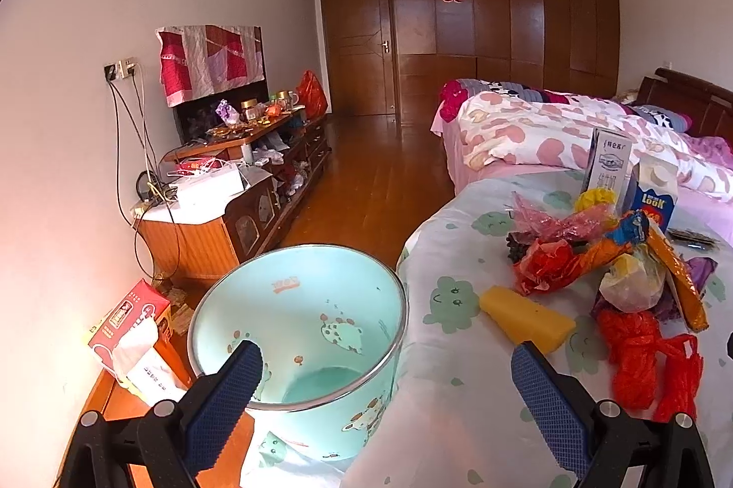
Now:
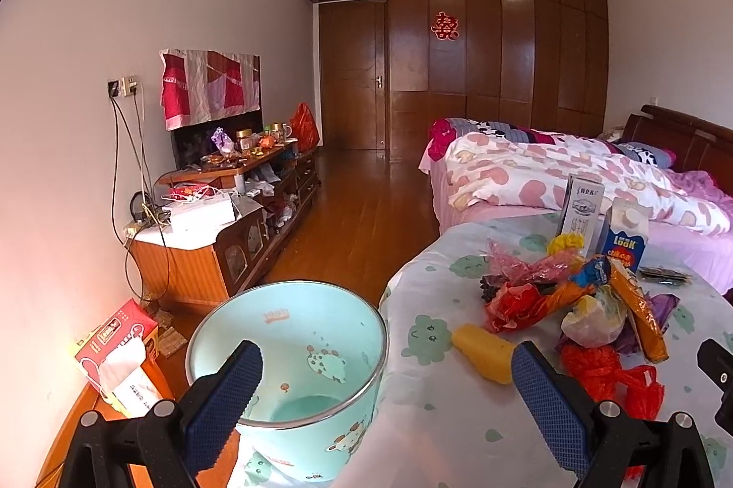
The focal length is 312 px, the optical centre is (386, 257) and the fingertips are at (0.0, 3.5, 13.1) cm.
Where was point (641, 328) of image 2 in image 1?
[681, 292]
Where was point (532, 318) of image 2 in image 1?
[565, 279]
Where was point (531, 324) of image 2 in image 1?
[564, 285]
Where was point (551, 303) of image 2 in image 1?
[585, 263]
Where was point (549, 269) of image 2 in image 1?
[580, 226]
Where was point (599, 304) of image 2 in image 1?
[640, 264]
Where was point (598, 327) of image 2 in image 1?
[639, 289]
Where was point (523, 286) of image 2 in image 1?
[556, 242]
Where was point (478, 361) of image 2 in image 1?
[509, 328]
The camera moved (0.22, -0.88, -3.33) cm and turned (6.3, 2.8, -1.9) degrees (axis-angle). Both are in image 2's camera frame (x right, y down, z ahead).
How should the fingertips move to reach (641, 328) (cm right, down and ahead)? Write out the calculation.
Match in image 1: (681, 292)
Lens distortion: too large to triangulate
Depth: about 21.2 cm
Right of the camera: about 23.7 cm
Down from the camera: about 6.6 cm
Offset = (right, down, depth) - fingertips = (23.7, 6.6, 21.2) - (0.0, 3.5, 13.1) = (23.7, 3.1, 8.1) cm
Between the fingers? no
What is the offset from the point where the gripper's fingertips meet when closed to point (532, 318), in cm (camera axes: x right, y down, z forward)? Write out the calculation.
Match in image 1: (565, 279)
Lens distortion: too large to triangulate
Depth: about 29.8 cm
Right of the camera: about 15.4 cm
Down from the camera: about 6.4 cm
Offset = (right, down, depth) - fingertips = (15.4, 6.4, 29.8) - (0.0, 3.5, 13.1) = (15.4, 2.9, 16.7) cm
Between the fingers? no
